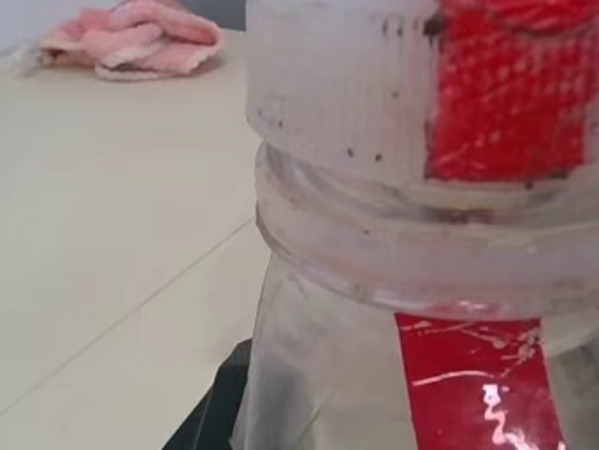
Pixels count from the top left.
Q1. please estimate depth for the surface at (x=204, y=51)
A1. Approx. 0.716 m.

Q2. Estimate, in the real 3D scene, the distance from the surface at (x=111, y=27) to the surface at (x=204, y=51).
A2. Approx. 0.089 m.

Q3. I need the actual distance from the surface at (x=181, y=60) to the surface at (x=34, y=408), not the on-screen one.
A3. Approx. 0.465 m.

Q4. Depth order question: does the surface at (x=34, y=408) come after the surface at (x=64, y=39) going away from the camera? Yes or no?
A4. No.

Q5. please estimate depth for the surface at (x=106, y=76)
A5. Approx. 0.708 m.

